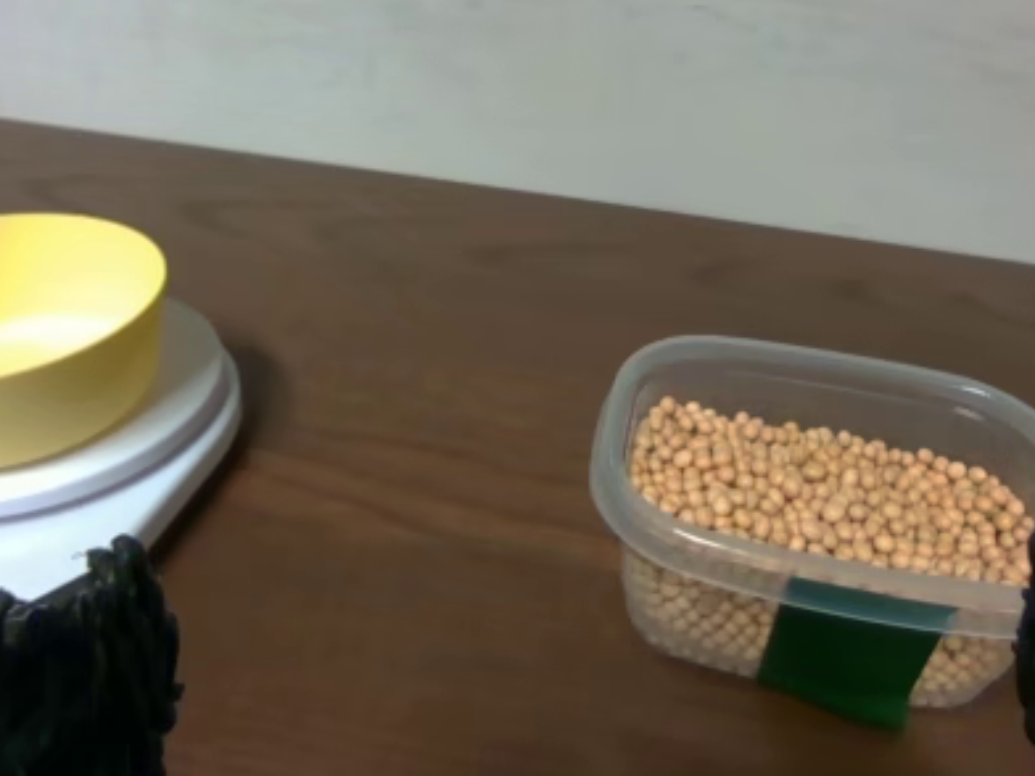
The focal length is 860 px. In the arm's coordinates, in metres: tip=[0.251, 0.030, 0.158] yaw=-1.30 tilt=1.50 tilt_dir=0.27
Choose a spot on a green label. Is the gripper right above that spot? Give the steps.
Green label: at (848, 655)
Where the gripper would land: below the image
Offset right in the image ≈ 0.090 m
Offset up in the image ≈ 0.115 m
Image right, in the arm's axes = (cos(yaw), sin(yaw)) = (cos(-1.30), sin(-1.30)) = (0.267, -0.964)
Image up, in the arm's axes = (-sin(yaw), cos(yaw)) = (0.964, 0.267)
Move = offset right * image right + offset up * image up = 0.090 * (0.267, -0.964) + 0.115 * (0.964, 0.267) = (0.135, -0.056) m
Goal = tip + move = (0.251, 0.030) + (0.135, -0.056) = (0.386, -0.026) m
Length of the move = sqrt(0.135^2 + (-0.056)^2) = 0.146 m
Lined up (within 0.02 m)? 0.146 >= 0.02, so no
